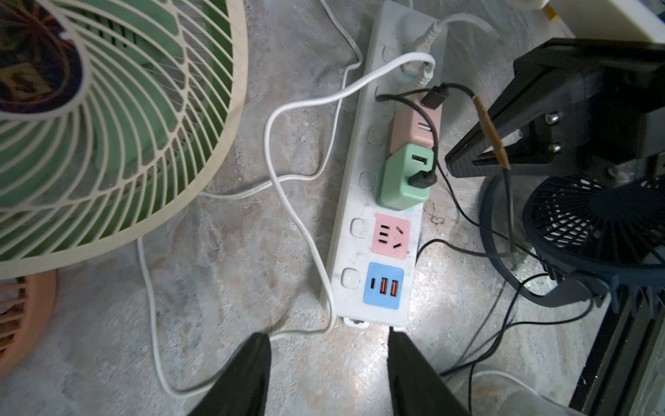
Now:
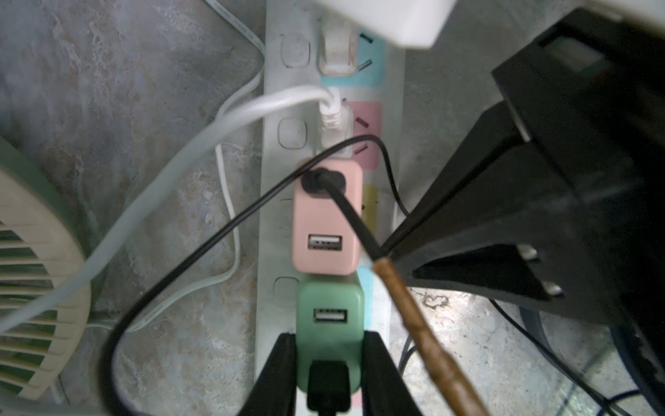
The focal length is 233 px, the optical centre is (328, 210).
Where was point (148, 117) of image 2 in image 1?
[274, 64]
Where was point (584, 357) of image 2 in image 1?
[510, 265]
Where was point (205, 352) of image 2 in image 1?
[282, 231]
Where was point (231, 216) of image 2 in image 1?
[320, 140]
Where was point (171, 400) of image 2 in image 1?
[245, 267]
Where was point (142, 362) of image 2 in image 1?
[227, 232]
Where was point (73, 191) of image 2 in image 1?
hidden
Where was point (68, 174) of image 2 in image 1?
hidden
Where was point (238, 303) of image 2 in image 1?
[314, 200]
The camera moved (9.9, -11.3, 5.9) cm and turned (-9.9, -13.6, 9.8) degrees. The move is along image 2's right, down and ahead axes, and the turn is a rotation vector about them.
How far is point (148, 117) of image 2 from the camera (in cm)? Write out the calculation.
Match in image 1: (274, 64)
Lens distortion: small, but non-square pixels can throw off triangulation
Depth by eye ≈ 16.4 cm
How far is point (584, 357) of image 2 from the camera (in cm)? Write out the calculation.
Match in image 1: (510, 265)
Lens distortion: small, but non-square pixels can throw off triangulation
Depth by eye ≈ 15.0 cm
